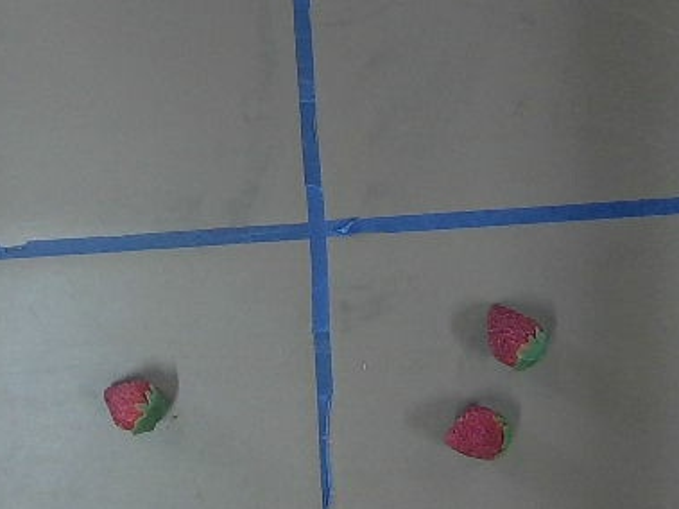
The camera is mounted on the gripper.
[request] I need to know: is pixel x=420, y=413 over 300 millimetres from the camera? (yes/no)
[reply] yes
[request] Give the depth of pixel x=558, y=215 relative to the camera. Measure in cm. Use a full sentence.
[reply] Pixel x=558, y=215 has a depth from the camera of 50.8 centimetres.
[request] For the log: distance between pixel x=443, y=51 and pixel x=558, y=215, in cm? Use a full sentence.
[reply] Pixel x=558, y=215 lies at a distance from pixel x=443, y=51 of about 11.9 centimetres.
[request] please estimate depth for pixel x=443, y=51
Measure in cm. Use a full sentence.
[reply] The z-distance from the camera to pixel x=443, y=51 is 49.1 centimetres.
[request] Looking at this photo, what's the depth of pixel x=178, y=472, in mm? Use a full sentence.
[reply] Along the camera's viewing axis, pixel x=178, y=472 is 508 millimetres out.
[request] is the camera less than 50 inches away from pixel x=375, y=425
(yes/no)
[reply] yes
